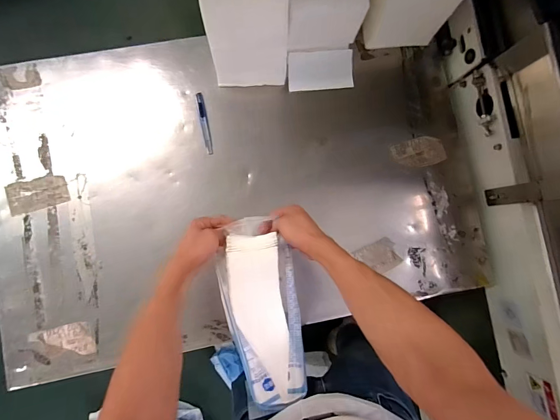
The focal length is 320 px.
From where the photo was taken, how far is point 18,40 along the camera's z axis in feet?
5.613

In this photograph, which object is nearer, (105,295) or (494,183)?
(105,295)

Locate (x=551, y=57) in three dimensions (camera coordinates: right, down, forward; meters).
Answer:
(0.482, -0.271, 0.592)

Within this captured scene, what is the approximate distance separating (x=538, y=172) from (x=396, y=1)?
1.563 feet

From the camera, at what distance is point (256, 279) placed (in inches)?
21.73

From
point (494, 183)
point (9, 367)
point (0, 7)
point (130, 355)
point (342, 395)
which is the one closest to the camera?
point (130, 355)

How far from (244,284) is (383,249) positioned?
0.371m

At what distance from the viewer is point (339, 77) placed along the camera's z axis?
30.11 inches

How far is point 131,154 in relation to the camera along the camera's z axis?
2.345 ft

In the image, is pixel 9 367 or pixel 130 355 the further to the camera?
pixel 9 367

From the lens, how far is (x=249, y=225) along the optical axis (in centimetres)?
59.6

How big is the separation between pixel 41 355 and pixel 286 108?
757 mm

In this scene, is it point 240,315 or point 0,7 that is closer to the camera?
point 240,315

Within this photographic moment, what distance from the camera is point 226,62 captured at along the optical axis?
0.675m

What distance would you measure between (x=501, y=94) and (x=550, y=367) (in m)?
0.591

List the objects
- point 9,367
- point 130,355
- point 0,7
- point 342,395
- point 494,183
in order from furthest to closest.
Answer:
point 0,7
point 494,183
point 9,367
point 342,395
point 130,355

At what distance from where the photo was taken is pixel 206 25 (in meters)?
0.584

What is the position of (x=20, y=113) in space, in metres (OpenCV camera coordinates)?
(-0.574, -0.212, 0.687)

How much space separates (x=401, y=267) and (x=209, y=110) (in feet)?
1.888

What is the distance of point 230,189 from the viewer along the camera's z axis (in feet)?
2.411

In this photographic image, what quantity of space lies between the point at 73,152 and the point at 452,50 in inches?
35.87

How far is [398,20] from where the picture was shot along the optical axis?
0.750m

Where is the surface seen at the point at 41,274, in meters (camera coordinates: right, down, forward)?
(-0.516, 0.140, 0.672)
